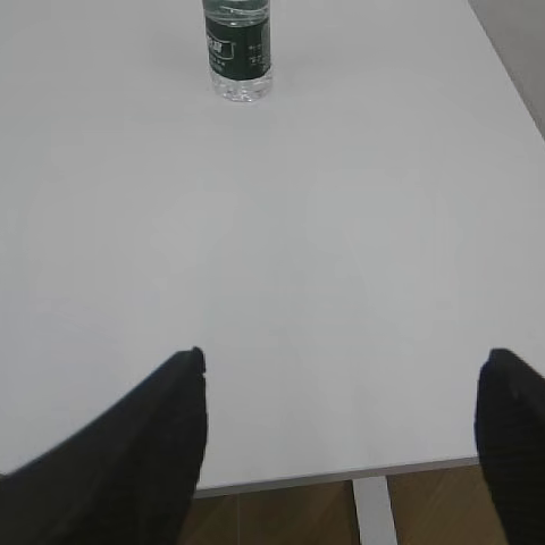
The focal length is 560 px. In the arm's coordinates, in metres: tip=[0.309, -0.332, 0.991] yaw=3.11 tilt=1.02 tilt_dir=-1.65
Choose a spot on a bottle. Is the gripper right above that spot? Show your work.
Bottle: pixel (236, 23)
Spot straight below the gripper: (299, 530)
Error right in the image ≈ -0.066 m
Error up in the image ≈ 0.393 m
Image right, in the arm's axes = (cos(yaw), sin(yaw)) = (cos(3.11), sin(3.11)) = (-1.000, 0.032)
Image up, in the arm's axes = (-sin(yaw), cos(yaw)) = (-0.032, -1.000)
Move = error right · image right + error up · image up = -0.066 · (-1.000, 0.032) + 0.393 · (-0.032, -1.000) = (0.053, -0.395) m
Target = tip + move = (0.309, -0.332) + (0.053, -0.395) = (0.362, -0.727) m
Length of the move = √(0.053² + (-0.395)²) = 0.399 m
Lined up (within 0.02 m)? 0.399 ≥ 0.02, so no
